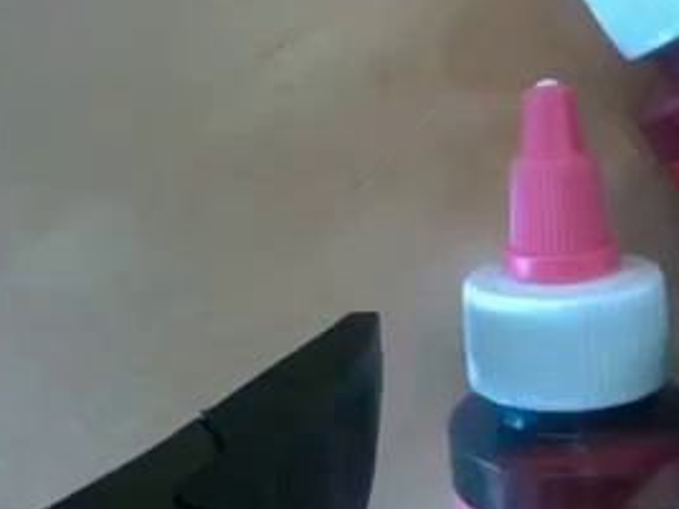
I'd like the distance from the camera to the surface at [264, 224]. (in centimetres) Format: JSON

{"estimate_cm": 12.8}

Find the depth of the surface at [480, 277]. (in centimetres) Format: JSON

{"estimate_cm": 10.8}

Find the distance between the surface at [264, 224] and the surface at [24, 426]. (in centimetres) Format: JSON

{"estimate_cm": 5.1}

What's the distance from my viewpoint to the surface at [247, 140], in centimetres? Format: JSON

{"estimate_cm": 12.5}

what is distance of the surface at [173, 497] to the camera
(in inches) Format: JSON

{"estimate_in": 2.5}

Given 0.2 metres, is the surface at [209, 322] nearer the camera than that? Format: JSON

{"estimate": true}

